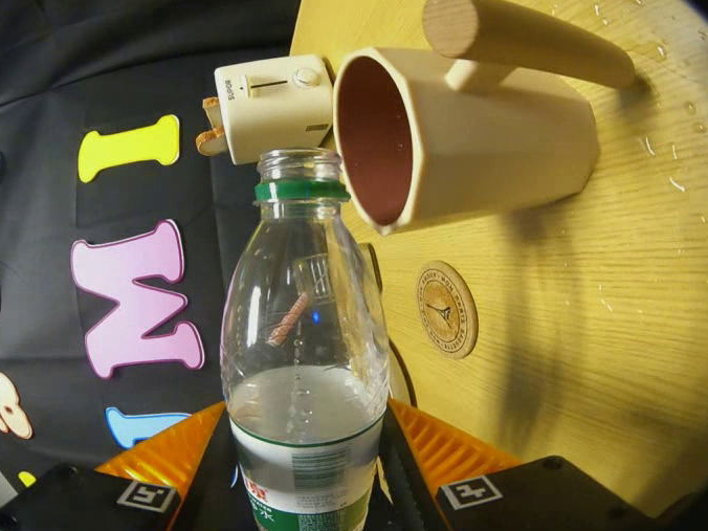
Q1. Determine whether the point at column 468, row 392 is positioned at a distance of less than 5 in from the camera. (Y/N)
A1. N

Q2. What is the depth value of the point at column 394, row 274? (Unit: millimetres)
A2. Its depth is about 410 mm.

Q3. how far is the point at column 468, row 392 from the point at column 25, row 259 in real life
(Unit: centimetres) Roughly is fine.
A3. That's roughly 101 cm.

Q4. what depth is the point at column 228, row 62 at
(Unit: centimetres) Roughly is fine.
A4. Around 77 cm.

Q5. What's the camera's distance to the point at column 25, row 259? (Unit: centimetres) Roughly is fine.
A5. Roughly 58 cm from the viewpoint.

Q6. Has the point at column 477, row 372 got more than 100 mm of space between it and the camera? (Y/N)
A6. Y

